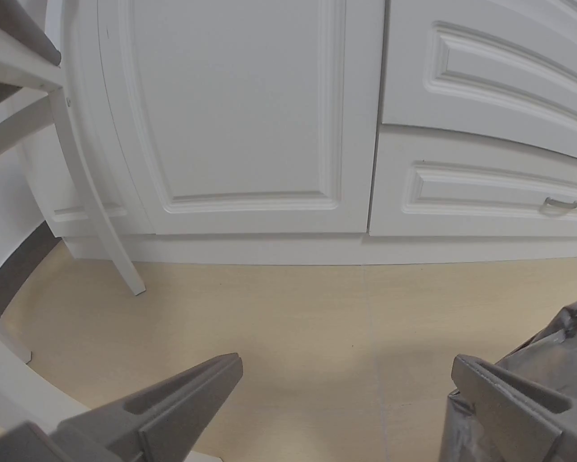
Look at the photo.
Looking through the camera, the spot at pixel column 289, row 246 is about 42.4 centimetres away.
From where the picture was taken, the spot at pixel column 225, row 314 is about 38.1 centimetres away.
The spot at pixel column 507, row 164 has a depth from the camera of 25.1 centimetres.
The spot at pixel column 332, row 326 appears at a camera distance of 33.4 centimetres.
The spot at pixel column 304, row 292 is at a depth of 39.9 centimetres.
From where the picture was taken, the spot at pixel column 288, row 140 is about 30.7 centimetres away.
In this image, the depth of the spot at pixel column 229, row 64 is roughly 26.0 centimetres.
